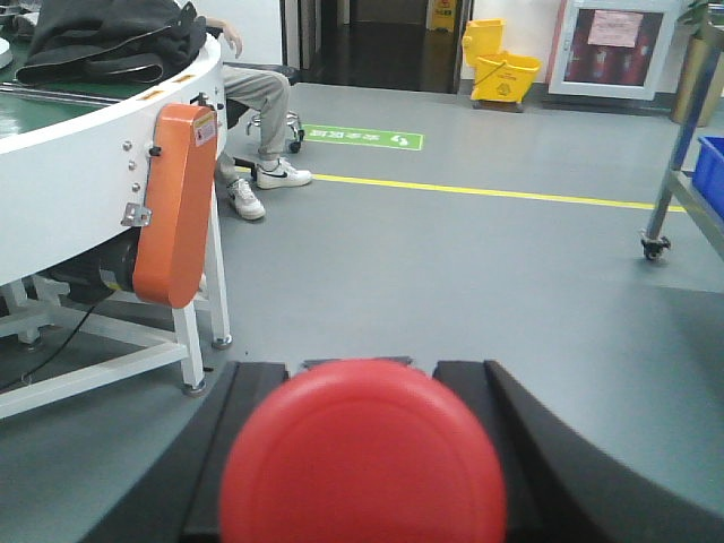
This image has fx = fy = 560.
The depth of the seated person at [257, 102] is two hundred fifty-seven centimetres.
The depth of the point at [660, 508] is seven centimetres.
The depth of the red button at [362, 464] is eight centimetres.
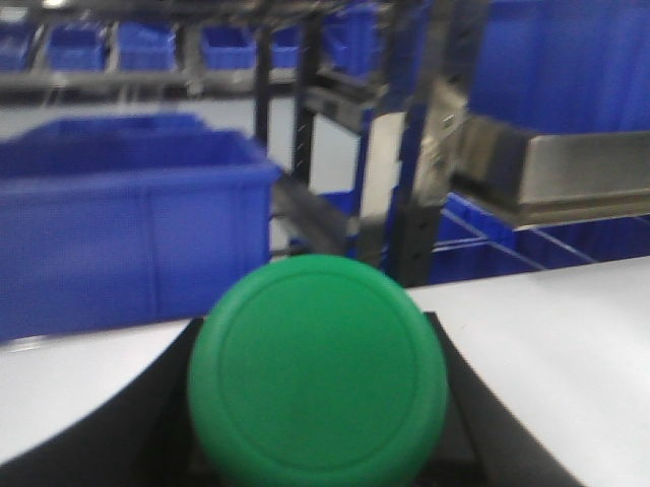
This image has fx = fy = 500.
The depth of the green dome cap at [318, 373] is eight centimetres.
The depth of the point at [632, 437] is forty-one centimetres.
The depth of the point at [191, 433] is nine centimetres.
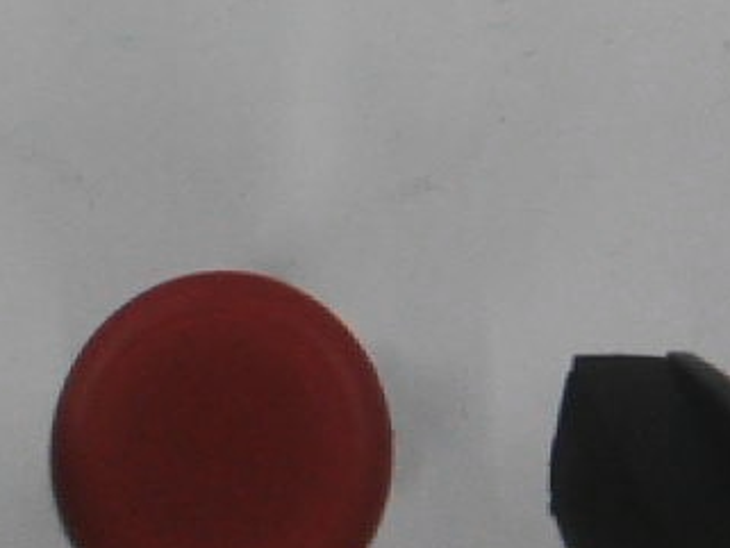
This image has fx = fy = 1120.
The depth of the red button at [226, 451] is fifteen centimetres.
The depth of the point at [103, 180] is twenty-one centimetres.
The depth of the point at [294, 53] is twenty-one centimetres.
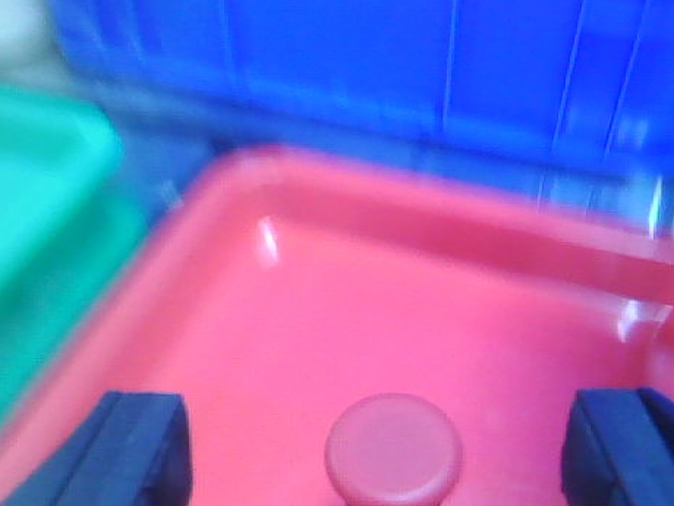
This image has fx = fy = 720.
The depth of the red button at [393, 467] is nineteen centimetres.
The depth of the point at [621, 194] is thirty-nine centimetres.
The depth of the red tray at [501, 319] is thirty-two centimetres.
